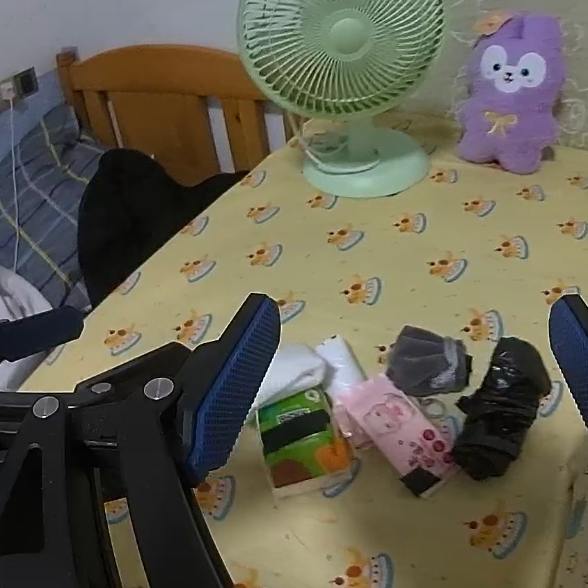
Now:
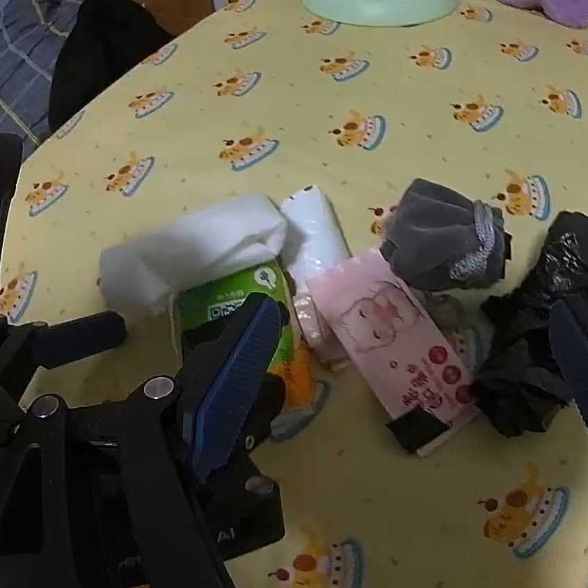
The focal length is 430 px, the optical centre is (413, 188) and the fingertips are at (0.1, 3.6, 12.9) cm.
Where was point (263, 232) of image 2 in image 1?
[311, 369]
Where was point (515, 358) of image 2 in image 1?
[477, 430]
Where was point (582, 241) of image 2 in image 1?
[516, 356]
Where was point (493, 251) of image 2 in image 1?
[457, 368]
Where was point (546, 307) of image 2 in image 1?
[496, 398]
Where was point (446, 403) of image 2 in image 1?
[437, 464]
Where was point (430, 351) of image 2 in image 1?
[423, 433]
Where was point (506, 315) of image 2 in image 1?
[471, 406]
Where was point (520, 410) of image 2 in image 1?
[483, 463]
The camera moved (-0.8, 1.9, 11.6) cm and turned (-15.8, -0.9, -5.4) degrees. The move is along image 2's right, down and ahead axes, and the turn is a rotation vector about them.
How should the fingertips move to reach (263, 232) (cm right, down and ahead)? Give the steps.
In image 1: (311, 369)
Lens distortion: too large to triangulate
Depth by eye ~ 16.9 cm
Right of the camera ~ -6.2 cm
Down from the camera ~ 1.8 cm
Offset = (right, down, depth) - fingertips = (-6.2, 1.8, 16.9) - (0.1, 3.6, 12.9) = (-6.3, -1.8, 4.0) cm
Between the fingers? no
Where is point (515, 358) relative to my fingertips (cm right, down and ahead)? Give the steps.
In image 1: (477, 430)
Lens distortion: too large to triangulate
Depth by eye ~ 16.4 cm
Right of the camera ~ 4.2 cm
Down from the camera ~ 7.0 cm
Offset = (right, down, depth) - fingertips = (4.2, 7.0, 16.4) - (0.1, 3.6, 12.9) = (4.1, 3.4, 3.5) cm
Between the fingers? no
